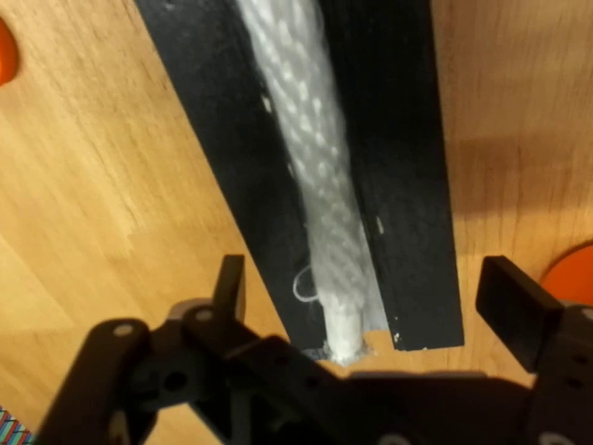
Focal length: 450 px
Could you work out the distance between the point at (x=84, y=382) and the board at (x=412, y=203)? About 0.098 m
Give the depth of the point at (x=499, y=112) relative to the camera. About 0.177 m
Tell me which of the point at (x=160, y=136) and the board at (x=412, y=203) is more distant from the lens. The point at (x=160, y=136)
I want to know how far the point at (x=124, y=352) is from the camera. About 0.098 m
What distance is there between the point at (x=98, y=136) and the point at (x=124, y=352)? About 0.137 m
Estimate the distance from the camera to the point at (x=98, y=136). About 0.204 m
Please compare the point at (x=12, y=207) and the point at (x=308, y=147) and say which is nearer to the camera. The point at (x=308, y=147)
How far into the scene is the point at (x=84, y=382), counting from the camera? About 0.089 m
